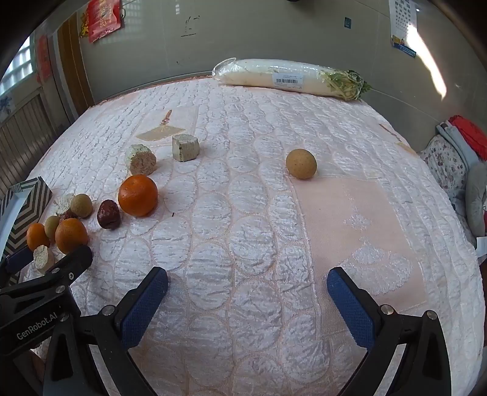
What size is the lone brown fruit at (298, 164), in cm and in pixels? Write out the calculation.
Actual size: about 2.8 cm
Edges: (285, 164), (317, 164)
Apparent size = 317 - 285 = 32 px
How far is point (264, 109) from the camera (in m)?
0.26
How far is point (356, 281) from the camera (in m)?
0.10
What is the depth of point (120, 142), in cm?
21.7
